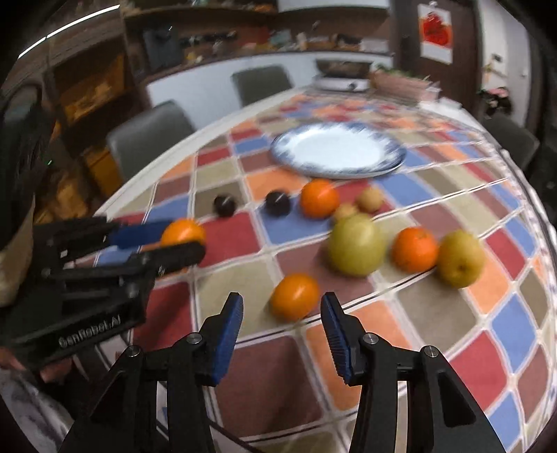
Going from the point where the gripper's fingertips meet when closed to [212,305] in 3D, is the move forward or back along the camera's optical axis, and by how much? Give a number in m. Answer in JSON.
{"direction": "forward", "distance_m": 0.037}

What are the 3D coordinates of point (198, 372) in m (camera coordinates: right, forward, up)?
(-0.029, 0.062, -0.047)

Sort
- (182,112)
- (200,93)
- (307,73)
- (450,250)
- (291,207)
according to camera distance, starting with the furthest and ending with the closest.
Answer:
1. (307,73)
2. (200,93)
3. (182,112)
4. (291,207)
5. (450,250)

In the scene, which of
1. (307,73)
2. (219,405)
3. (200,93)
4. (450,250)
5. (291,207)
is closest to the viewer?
(219,405)

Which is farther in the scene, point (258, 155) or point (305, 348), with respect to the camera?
point (258, 155)

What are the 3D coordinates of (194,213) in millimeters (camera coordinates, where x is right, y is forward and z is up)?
(-108, 251, 33)

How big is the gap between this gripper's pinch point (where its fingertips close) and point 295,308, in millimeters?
11

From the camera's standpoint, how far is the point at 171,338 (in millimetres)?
147

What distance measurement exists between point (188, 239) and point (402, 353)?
0.476ft

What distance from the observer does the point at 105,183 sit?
28.94 inches

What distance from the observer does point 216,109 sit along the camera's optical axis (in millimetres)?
1045

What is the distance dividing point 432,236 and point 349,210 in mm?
98

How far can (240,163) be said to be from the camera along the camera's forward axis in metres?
0.323

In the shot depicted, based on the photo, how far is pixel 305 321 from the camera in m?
0.149

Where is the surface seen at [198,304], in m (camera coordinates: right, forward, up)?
(-0.071, 0.168, -0.055)

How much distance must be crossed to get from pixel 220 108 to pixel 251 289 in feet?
4.134

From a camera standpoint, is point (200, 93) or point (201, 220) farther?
point (200, 93)

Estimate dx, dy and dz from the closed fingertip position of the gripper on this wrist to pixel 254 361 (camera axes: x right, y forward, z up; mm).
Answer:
(-20, 3, -48)

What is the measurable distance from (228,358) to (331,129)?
409mm

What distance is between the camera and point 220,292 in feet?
0.569

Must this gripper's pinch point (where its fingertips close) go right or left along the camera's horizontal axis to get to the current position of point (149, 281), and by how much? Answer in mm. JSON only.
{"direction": "left", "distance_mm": 69}

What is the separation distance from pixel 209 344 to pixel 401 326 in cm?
13.3

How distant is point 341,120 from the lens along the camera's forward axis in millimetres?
425

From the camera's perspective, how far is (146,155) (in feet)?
2.242

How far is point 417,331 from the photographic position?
0.416 ft

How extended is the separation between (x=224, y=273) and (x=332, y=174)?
6.71 inches

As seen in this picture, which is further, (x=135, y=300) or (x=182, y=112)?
(x=182, y=112)
